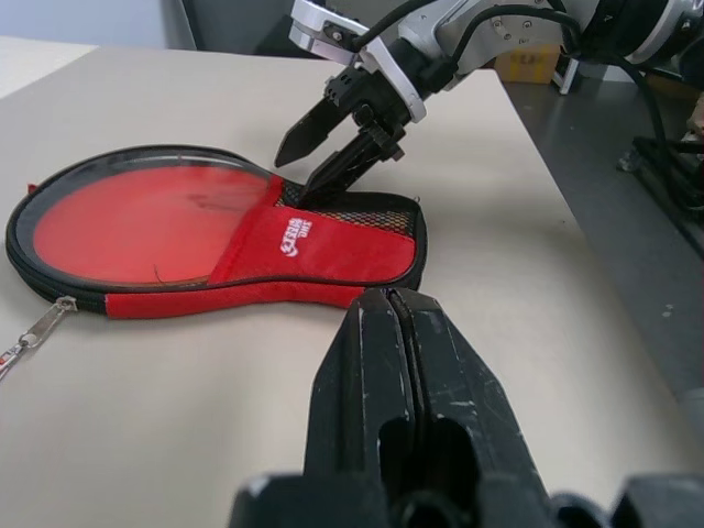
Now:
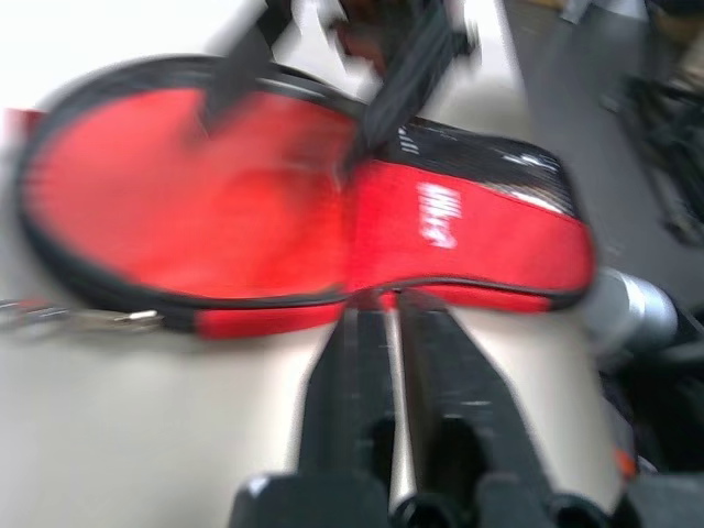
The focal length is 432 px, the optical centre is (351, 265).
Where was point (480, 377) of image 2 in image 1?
on the gripper
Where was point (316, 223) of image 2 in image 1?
hidden
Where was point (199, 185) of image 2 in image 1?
hidden
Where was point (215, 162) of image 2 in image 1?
hidden
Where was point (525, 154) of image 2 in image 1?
moved
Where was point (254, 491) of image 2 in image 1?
on the gripper
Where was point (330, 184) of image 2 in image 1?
hidden
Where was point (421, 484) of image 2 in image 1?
on the gripper
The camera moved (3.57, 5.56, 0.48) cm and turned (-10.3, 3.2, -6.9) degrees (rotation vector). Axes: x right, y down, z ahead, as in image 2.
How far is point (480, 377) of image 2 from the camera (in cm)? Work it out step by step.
Match in image 1: it moves with the camera, so can't triangulate
Depth by eye ≈ 6.8 cm
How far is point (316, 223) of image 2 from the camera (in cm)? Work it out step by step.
Match in image 1: hidden, so can't triangulate
Depth by eye ≈ 18.5 cm
